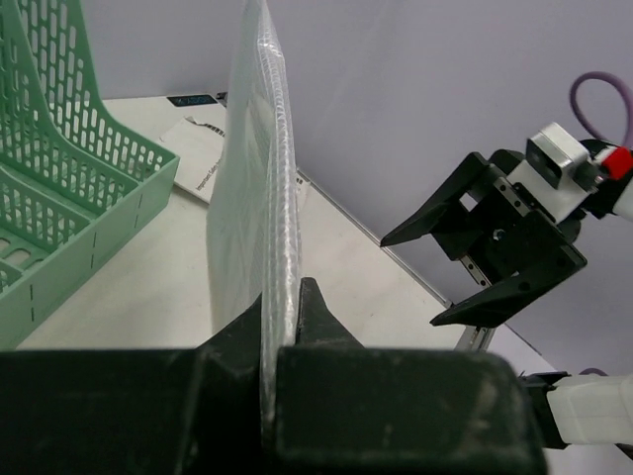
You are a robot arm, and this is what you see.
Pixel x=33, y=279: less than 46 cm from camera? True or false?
True
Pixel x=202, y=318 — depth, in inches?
18.1 in
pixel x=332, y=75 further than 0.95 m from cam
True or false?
False
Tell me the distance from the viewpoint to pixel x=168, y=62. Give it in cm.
70.9 cm
